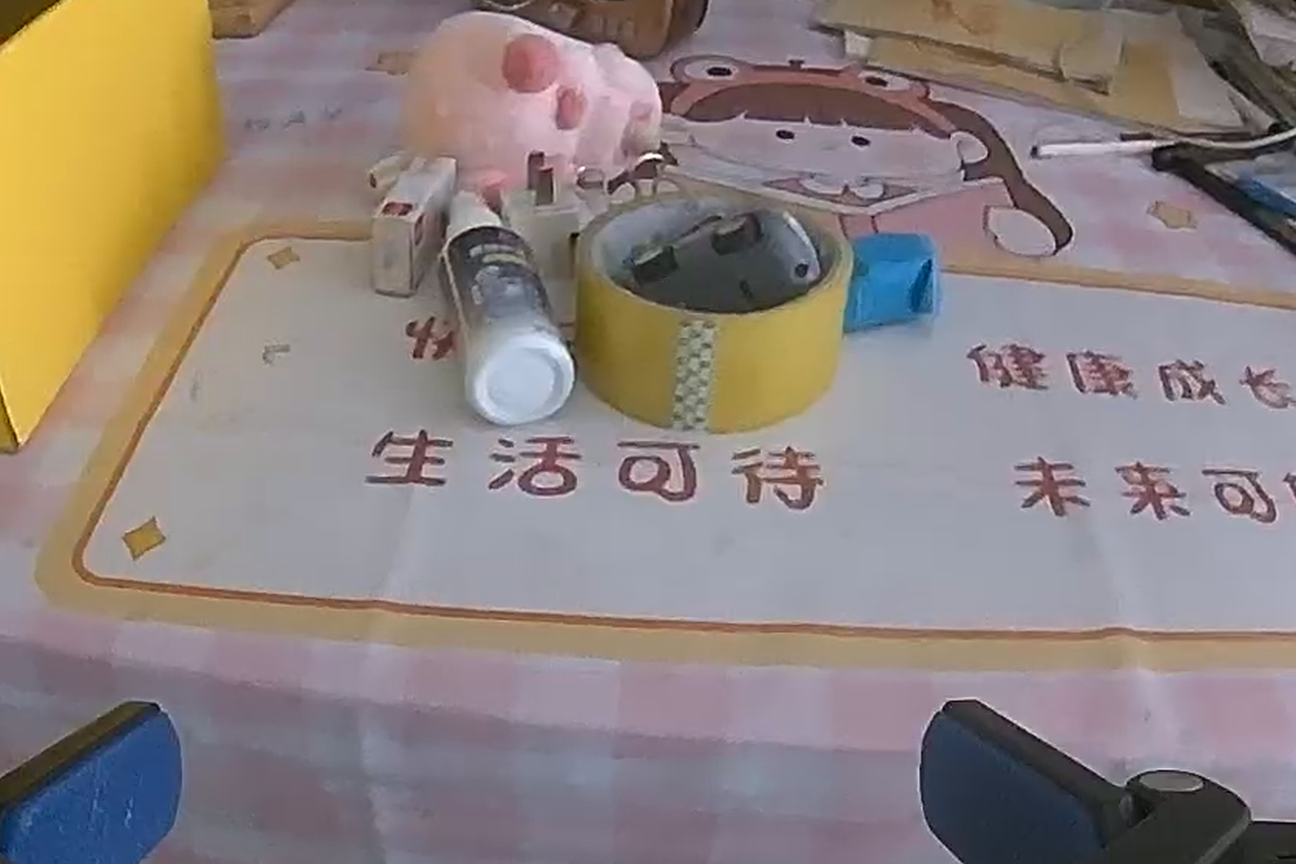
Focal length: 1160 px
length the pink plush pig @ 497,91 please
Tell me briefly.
It measures roughly 10.3 cm.
